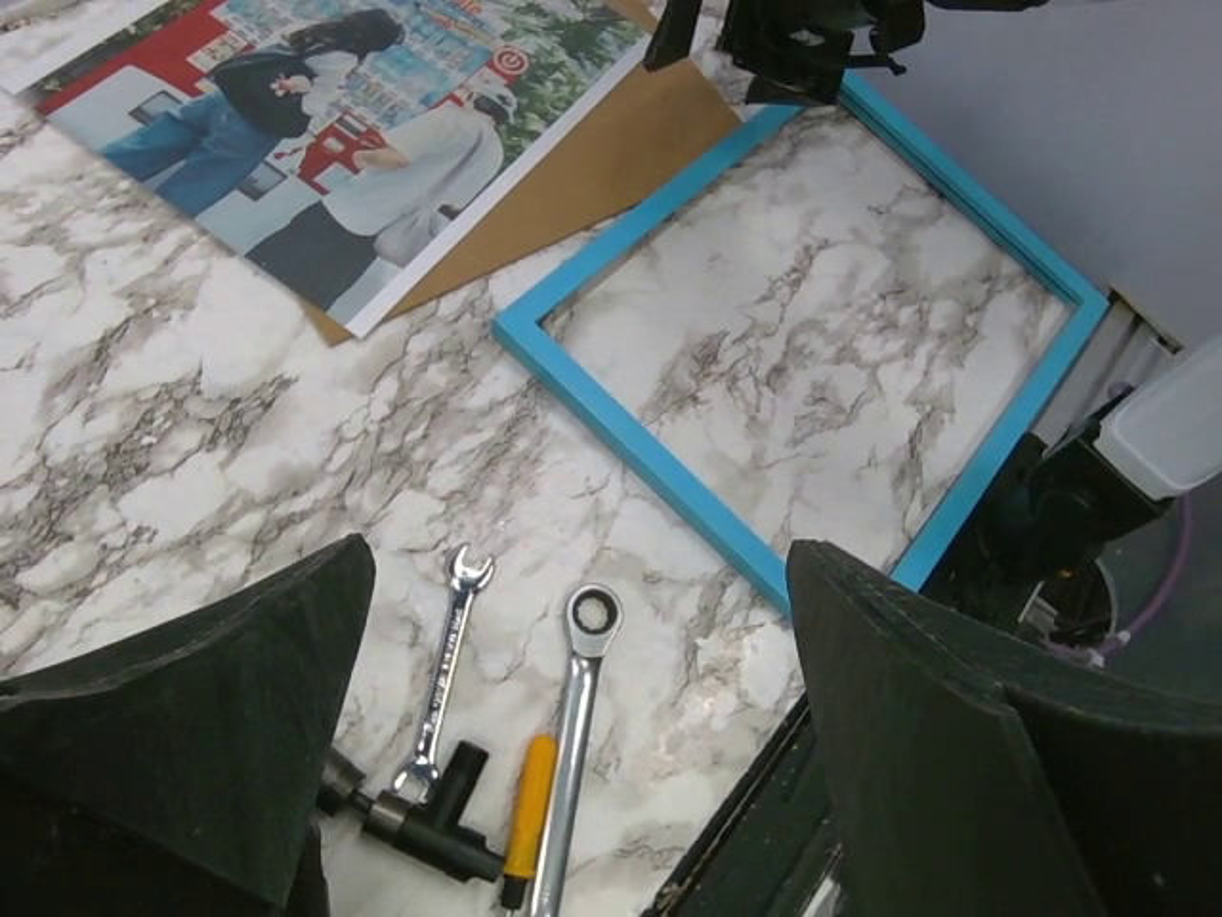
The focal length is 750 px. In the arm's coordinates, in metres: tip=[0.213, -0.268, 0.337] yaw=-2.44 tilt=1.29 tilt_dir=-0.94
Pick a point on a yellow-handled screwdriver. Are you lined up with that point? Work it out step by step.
Yellow-handled screwdriver: pixel (541, 753)
Where the gripper would land, going straight down: (474, 713)
Error right in the image: about 0.037 m
Error up in the image: about -0.022 m
Image right, in the arm's axes = (cos(yaw), sin(yaw)) = (cos(-2.44), sin(-2.44)) = (-0.764, -0.645)
Image up, in the arm's axes = (-sin(yaw), cos(yaw)) = (0.645, -0.764)
Move = error right * image right + error up * image up = 0.037 * (-0.764, -0.645) + (-0.022) * (0.645, -0.764) = (-0.042, -0.007) m
Target = tip + move = (0.213, -0.268) + (-0.042, -0.007) = (0.171, -0.275) m
Distance to move = sqrt((-0.042)^2 + (-0.007)^2) = 0.043 m
Lined up (within 0.02 m)? 0.043 >= 0.02, so no
